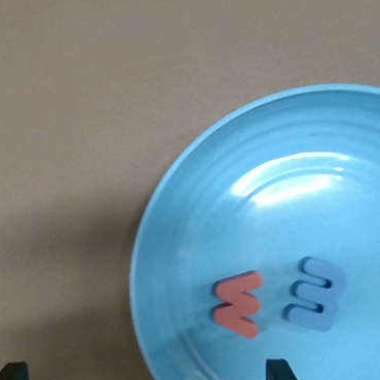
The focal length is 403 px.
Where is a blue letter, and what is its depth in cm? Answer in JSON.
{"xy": [315, 294], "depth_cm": 21.1}
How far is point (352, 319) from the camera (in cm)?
21.5
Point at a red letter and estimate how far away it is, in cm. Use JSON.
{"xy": [237, 303], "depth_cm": 21.3}
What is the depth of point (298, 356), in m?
0.22
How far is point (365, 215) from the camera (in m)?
0.21
